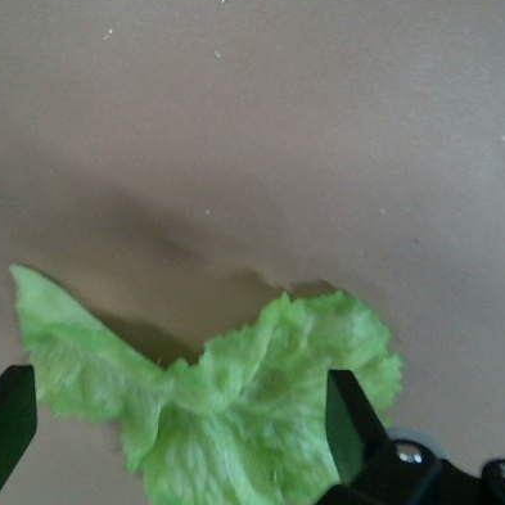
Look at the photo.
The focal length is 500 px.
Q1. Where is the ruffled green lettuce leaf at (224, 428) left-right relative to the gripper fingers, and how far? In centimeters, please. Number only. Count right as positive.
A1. +1.4

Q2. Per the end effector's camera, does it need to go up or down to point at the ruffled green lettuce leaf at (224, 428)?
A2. down

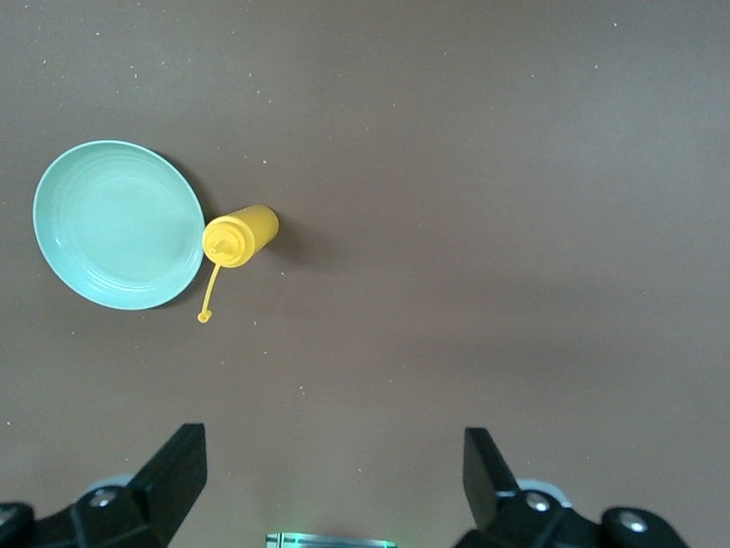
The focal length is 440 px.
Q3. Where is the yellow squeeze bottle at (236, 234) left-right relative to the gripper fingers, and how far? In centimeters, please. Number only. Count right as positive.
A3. -10.2

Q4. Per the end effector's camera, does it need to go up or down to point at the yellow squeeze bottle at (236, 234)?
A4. up

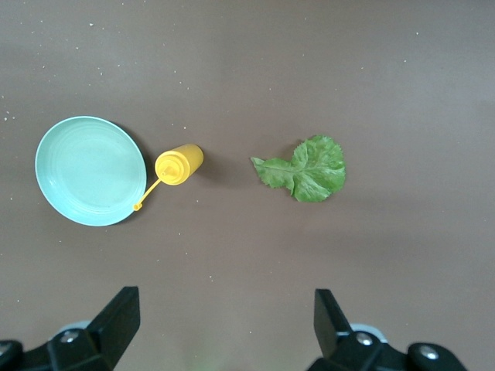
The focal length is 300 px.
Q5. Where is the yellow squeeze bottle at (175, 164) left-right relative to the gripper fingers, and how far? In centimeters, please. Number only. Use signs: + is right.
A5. -8.4

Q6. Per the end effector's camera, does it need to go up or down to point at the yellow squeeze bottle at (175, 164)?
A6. up

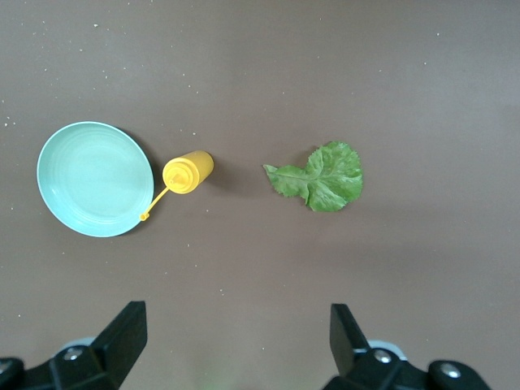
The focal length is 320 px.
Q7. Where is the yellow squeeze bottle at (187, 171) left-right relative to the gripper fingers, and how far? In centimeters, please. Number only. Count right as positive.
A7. -8.1

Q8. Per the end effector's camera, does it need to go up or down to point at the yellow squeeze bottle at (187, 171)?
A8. up

